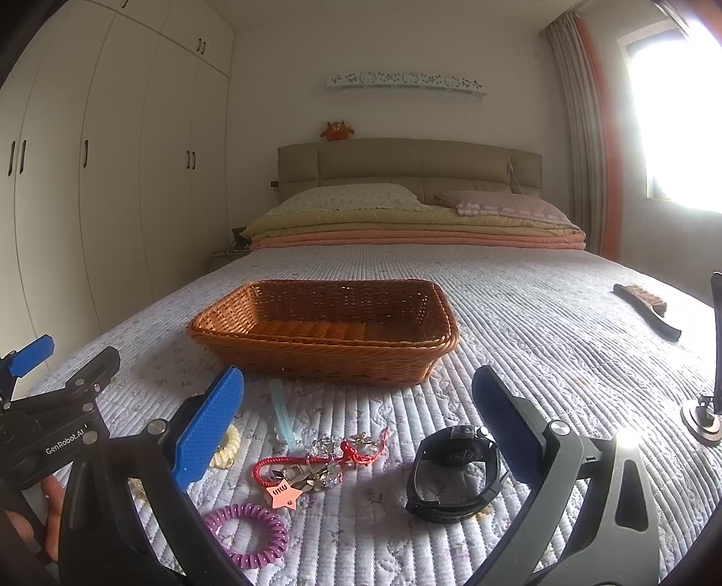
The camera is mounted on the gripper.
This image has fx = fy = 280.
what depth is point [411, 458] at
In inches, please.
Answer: Its depth is about 7.0 inches.
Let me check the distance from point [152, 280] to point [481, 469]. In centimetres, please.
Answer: Around 157.4 centimetres.
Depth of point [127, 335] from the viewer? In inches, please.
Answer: 14.3 inches.
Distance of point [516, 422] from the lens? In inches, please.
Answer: It's roughly 2.6 inches from the lens.
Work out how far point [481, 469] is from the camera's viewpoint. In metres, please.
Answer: 0.158 metres.
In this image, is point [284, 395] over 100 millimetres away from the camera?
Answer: yes
